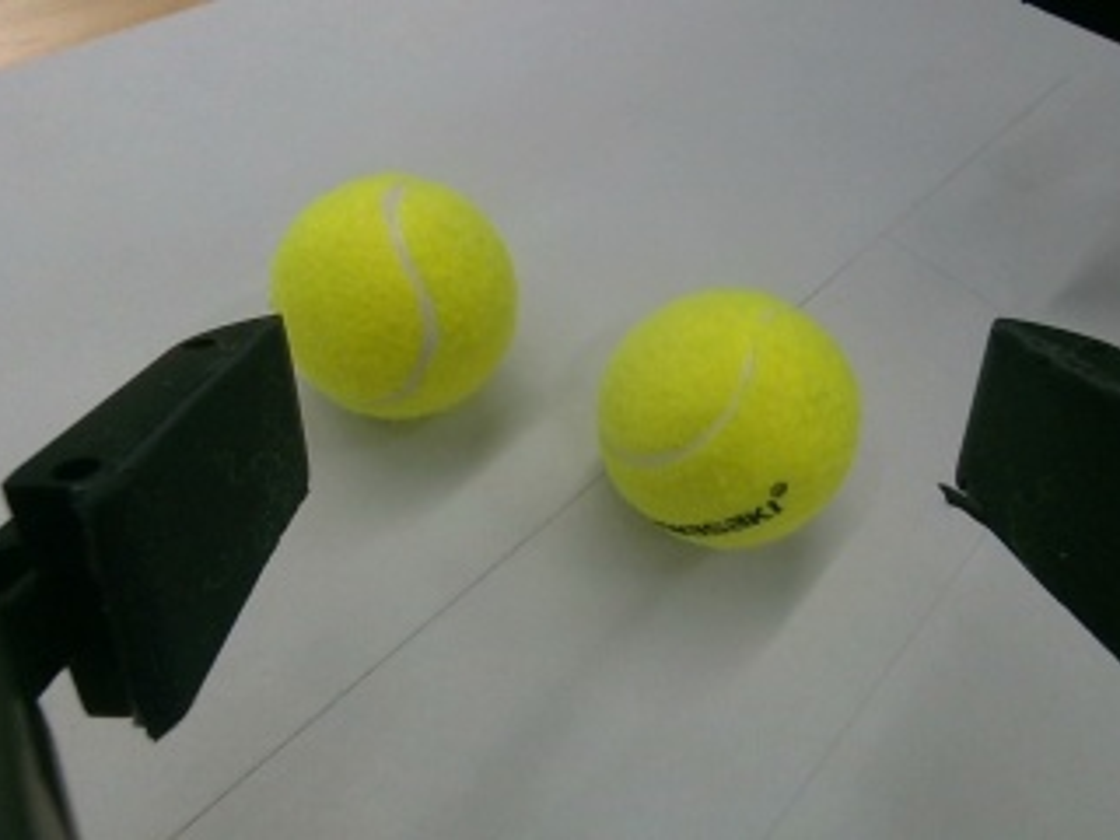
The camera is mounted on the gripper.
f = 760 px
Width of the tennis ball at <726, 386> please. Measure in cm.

Somewhere near 6.1 centimeters.

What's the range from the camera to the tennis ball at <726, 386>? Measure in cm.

Somewhere near 17.0 centimeters.

